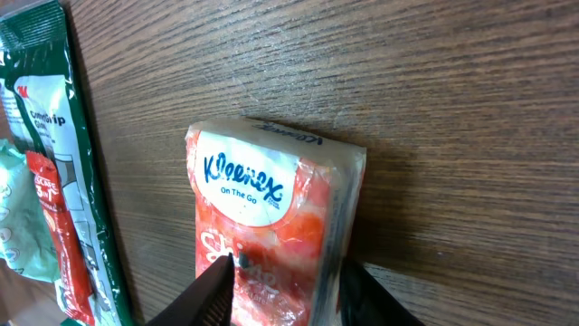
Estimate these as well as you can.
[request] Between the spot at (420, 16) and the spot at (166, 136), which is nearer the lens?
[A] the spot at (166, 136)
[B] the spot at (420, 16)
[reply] [B]
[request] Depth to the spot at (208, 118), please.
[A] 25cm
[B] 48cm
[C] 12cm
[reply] [C]
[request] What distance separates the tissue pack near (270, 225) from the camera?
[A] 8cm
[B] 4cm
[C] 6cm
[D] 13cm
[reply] [A]
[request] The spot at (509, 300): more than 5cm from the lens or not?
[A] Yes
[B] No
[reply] [A]
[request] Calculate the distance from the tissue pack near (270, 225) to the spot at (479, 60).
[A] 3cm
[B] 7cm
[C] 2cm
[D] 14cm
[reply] [B]
